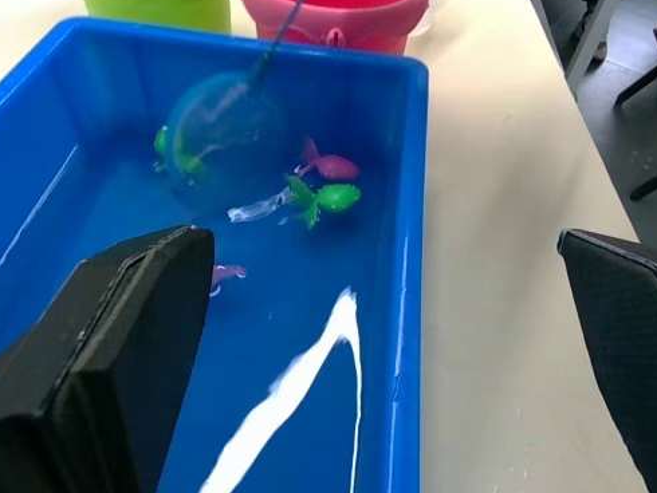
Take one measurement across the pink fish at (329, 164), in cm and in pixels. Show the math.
Real size ≈ 3.1 cm
Endpoints: (300, 156), (357, 173)
Size in pixels = √((357 − 300)² + (173 − 156)²) = 59 px
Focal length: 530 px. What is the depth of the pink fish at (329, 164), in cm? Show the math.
Depth = focal length × real size ÷ size in pixels = 530 × 3.1 ÷ 59 = 27.8 cm
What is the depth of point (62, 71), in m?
0.25
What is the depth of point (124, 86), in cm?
27.1
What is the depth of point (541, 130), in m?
0.37
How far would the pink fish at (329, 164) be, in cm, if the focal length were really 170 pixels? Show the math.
Depth = focal length × real size ÷ size in pixels = 170 × 3.1 ÷ 59 = 8.9 cm
